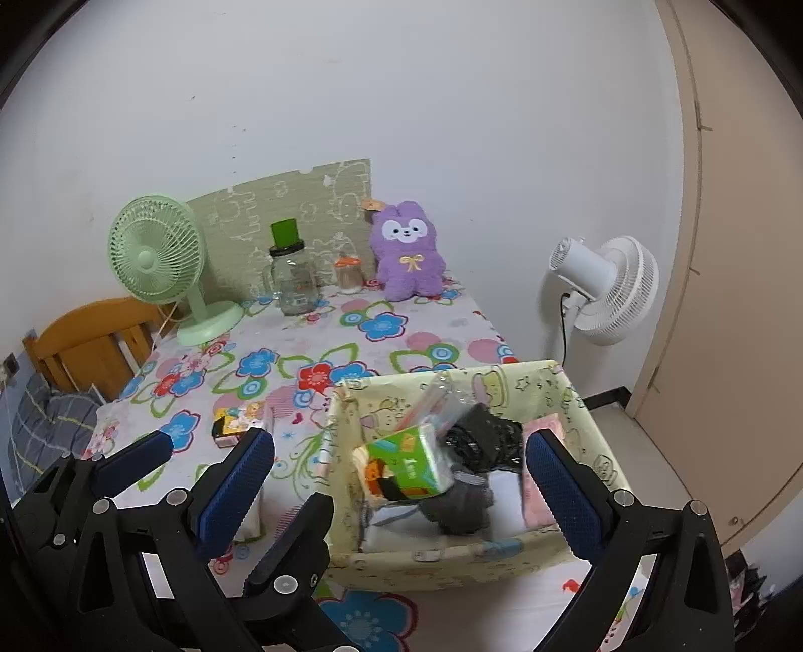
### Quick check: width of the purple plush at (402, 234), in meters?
0.116 meters.

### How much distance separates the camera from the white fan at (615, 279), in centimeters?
57.0 centimeters.

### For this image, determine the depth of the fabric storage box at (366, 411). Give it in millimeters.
262 millimeters.

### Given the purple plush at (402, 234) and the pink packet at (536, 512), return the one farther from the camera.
The purple plush.

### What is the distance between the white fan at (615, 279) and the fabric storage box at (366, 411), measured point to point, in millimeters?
638 millimeters.

